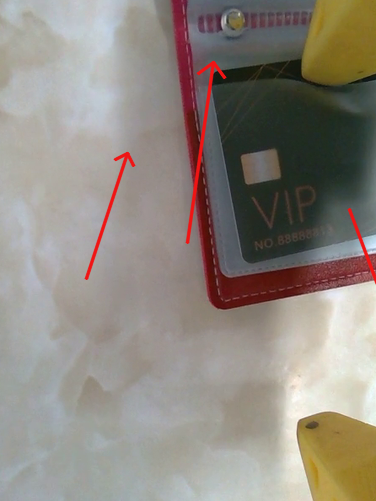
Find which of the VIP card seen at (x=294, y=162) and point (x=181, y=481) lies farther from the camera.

point (x=181, y=481)

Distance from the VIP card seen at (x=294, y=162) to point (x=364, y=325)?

7 cm

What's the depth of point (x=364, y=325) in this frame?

12 cm

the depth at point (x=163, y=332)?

11 cm

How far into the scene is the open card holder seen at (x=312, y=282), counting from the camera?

10 cm

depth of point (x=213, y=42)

9 cm

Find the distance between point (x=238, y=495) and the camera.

12 cm

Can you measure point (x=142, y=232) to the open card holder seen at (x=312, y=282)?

5 cm

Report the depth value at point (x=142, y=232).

10 cm

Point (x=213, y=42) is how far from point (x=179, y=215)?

5 cm

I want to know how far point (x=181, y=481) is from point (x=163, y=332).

6 cm

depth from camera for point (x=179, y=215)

10 cm

